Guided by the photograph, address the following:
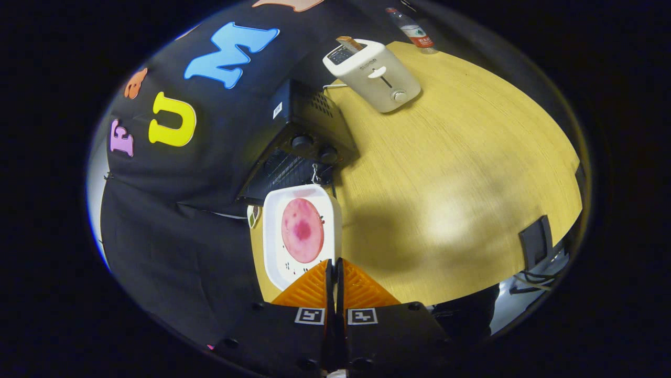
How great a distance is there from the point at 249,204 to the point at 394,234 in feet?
1.268

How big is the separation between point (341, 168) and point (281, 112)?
0.690 ft

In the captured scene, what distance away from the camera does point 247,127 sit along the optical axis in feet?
2.016

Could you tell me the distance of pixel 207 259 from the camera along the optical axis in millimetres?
606

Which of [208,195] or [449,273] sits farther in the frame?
[208,195]

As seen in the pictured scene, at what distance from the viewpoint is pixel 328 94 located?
1.875 feet

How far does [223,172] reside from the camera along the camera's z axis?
28.91 inches

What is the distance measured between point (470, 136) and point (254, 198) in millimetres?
554

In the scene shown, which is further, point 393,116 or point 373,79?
point 393,116

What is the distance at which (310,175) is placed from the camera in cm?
41.8

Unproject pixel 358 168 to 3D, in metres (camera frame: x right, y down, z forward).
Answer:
(0.041, -0.059, 0.373)

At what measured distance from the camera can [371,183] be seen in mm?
341

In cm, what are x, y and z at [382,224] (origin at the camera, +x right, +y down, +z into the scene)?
(7.7, 7.0, 29.8)

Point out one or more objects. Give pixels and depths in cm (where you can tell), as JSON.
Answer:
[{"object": "light wooden counter", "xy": [461, 157], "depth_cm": 22.8}, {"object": "white tray", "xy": [273, 231]}, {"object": "wire rack", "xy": [285, 170]}, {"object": "plastic bottle", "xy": [414, 30]}, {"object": "black toaster oven", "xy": [306, 134], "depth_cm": 26.3}, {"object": "white pop-up toaster", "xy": [375, 76], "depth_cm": 22.2}]

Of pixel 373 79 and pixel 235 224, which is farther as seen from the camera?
pixel 235 224

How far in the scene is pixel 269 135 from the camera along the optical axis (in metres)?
0.268

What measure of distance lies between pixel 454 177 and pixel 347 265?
230 mm

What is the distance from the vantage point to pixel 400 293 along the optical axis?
22.3 centimetres
